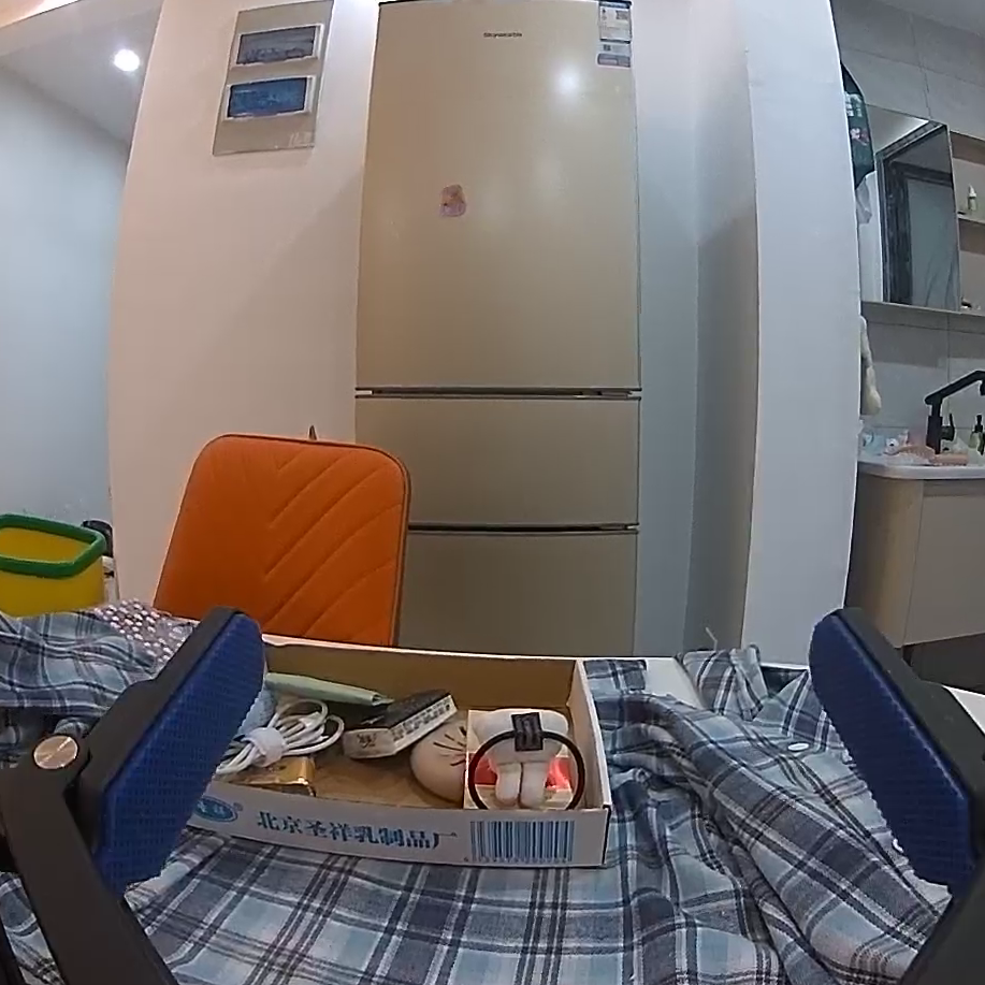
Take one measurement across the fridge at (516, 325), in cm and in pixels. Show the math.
Real size ≈ 51.0 cm
Edge pixels: (358, 325), (637, 325)
Size in pixels = 637 − 358 = 279 px
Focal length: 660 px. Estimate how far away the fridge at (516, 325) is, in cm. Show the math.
Distance from the camera = focal length × real size / size in pixels = 660 × 51.0 / 279 = 120.6 cm
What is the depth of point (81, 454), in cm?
288.3
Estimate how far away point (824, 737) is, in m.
0.38
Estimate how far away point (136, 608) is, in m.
0.50
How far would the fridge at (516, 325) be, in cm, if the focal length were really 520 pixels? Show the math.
Distance from the camera = focal length × real size / size in pixels = 520 × 51.0 / 279 = 95.1 cm
